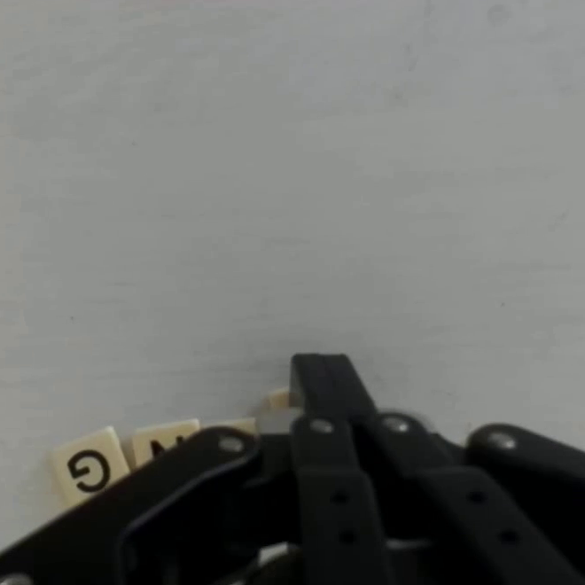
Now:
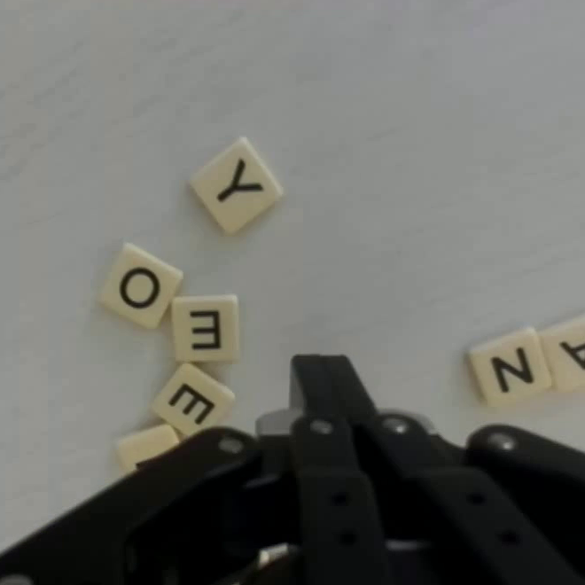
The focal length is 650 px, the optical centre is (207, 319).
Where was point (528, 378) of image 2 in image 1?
hidden
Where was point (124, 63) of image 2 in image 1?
out of view
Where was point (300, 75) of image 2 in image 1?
[13, 129]
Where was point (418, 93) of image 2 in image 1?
[115, 175]
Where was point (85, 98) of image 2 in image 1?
out of view
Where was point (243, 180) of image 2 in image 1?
out of view
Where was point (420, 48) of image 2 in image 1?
[124, 137]
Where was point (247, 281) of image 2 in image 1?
out of view
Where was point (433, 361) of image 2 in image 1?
[82, 437]
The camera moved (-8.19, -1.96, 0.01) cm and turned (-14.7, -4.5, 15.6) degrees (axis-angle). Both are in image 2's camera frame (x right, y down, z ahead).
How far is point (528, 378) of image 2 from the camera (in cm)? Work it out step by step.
Match in image 1: hidden, so can't triangulate
Estimated depth ≈ 18.5 cm
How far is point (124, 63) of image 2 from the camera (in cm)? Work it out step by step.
Match in image 1: out of view, so can't triangulate
Estimated depth ≈ 16.6 cm
